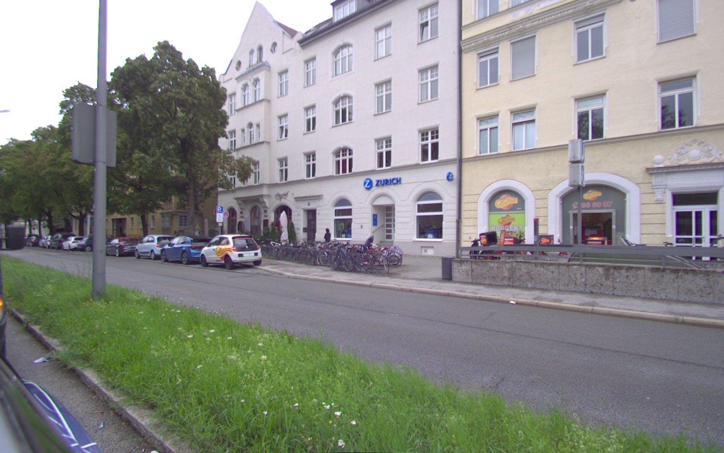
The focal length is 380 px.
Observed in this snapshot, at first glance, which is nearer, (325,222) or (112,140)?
(112,140)

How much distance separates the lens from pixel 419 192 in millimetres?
22117

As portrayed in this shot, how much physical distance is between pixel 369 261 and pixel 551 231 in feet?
29.4

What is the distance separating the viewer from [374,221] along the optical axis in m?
24.8

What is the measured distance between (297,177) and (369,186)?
7452 mm

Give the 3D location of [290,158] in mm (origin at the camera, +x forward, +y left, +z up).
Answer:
(29979, 5230, 5147)

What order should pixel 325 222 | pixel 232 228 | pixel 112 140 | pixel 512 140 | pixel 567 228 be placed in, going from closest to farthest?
1. pixel 112 140
2. pixel 567 228
3. pixel 512 140
4. pixel 325 222
5. pixel 232 228

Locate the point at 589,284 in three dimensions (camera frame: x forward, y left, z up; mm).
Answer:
(9211, -5712, -1419)

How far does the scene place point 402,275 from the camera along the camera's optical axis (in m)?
13.9

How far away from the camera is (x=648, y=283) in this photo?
8431mm

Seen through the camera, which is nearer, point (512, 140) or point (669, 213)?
point (669, 213)

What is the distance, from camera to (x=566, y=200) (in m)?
17.3

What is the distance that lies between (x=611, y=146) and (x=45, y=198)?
2348 inches

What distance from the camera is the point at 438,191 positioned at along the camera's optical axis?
69.8ft

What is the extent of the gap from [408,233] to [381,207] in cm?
355

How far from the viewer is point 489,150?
64.2 ft

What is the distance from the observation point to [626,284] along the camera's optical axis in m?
8.73

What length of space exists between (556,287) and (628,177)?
29.8 ft

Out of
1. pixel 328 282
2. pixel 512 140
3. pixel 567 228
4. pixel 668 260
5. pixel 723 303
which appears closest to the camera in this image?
pixel 723 303

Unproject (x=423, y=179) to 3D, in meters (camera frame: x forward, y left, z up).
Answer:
(21.96, -3.93, 2.61)

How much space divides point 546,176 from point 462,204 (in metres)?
4.31

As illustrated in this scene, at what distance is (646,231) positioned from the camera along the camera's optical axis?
15126 millimetres

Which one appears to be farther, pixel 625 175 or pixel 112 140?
pixel 625 175
